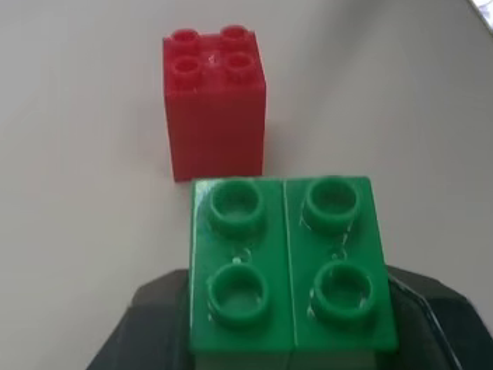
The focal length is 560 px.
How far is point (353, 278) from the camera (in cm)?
8.2
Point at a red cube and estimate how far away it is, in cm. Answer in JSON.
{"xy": [214, 84], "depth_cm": 16.0}
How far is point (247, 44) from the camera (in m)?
0.169
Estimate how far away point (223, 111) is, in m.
0.163
